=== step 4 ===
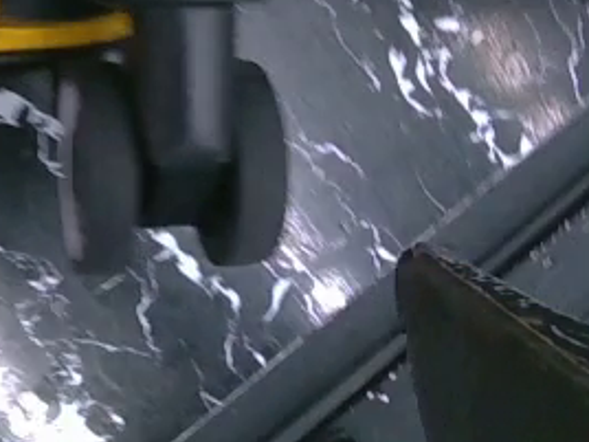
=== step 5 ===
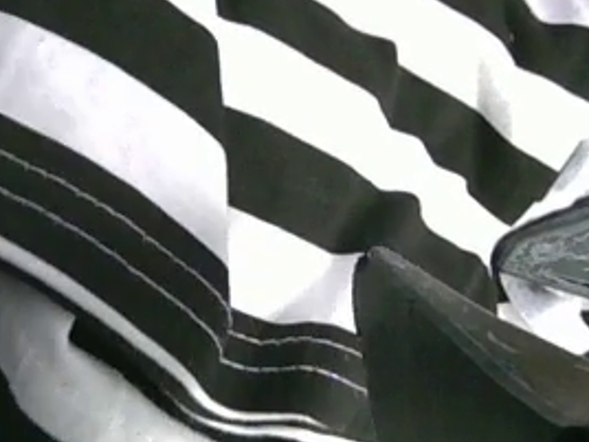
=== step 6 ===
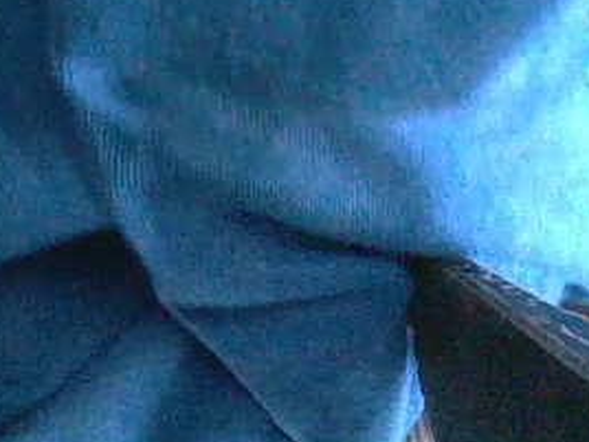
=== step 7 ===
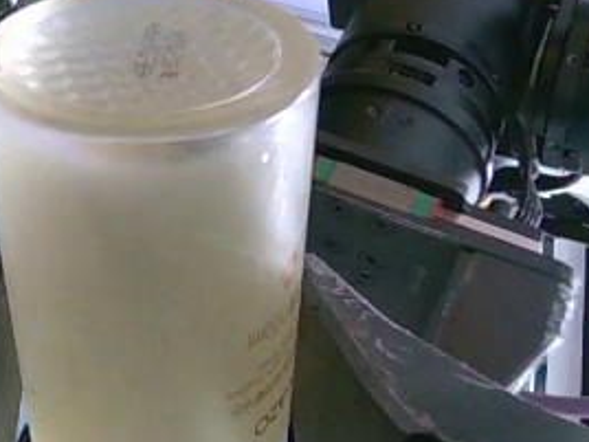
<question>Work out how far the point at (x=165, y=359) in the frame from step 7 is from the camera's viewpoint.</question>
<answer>10.8 centimetres</answer>
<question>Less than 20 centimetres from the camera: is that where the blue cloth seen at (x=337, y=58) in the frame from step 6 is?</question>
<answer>yes</answer>
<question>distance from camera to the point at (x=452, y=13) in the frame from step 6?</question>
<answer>8.3 centimetres</answer>
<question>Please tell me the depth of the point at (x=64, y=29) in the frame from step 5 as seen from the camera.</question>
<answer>14.5 centimetres</answer>
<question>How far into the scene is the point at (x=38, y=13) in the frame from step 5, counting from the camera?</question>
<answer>14.4 centimetres</answer>
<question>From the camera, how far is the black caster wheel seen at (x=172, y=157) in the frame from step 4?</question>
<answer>17.9 centimetres</answer>
